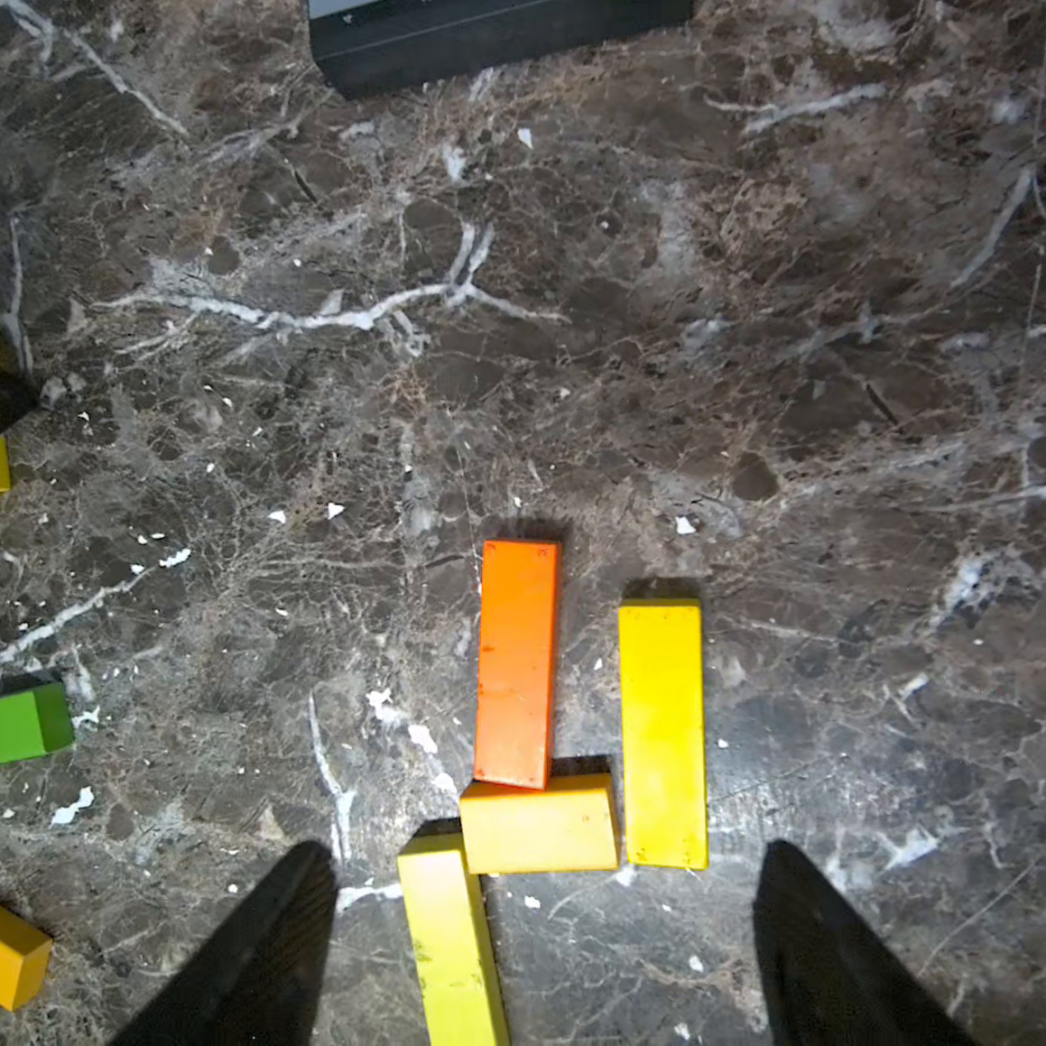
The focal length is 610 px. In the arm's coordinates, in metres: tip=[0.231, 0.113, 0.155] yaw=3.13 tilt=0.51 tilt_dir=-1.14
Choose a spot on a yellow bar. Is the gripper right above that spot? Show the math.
Yellow bar: pixel (658, 623)
Where the gripper would land: (626, 661)
Offset right in the image ≈ 0.012 m
Offset up in the image ≈ 0.014 m
Image right, in the arm's axes = (cos(yaw), sin(yaw)) = (cos(3.13), sin(3.13)) = (-1.000, 0.012)
Image up, in the arm's axes = (-sin(yaw), cos(yaw)) = (-0.012, -1.000)
Move = offset right × image right + offset up × image up = 0.012 × (-1.000, 0.012) + 0.014 × (-0.012, -1.000) = (-0.012, -0.014) m
Target = tip + move = (0.231, 0.113) + (-0.012, -0.014) = (0.219, 0.099) m
Length of the move = √((-0.012)² + (-0.014)²) = 0.018 m
Lined up (within 0.02 m)? 0.018 < 0.02, so yes
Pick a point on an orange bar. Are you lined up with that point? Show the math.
Orange bar: pixel (520, 566)
Where the gripper would land: (626, 661)
Offset right in the image ≈ -0.040 m
Offset up in the image ≈ 0.033 m
Image right, in the arm's axes = (cos(yaw), sin(yaw)) = (cos(3.13), sin(3.13)) = (-1.000, 0.012)
Image up, in the arm's axes = (-sin(yaw), cos(yaw)) = (-0.012, -1.000)
Move = offset right × image right + offset up × image up = -0.040 × (-1.000, 0.012) + 0.033 × (-0.012, -1.000) = (0.040, -0.033) m
Target = tip + move = (0.231, 0.113) + (0.040, -0.033) = (0.271, 0.080) m
Length of the move = √(0.040² + (-0.033)²) = 0.052 m
Lined up (within 0.02 m)? 0.052 ≥ 0.02, so no
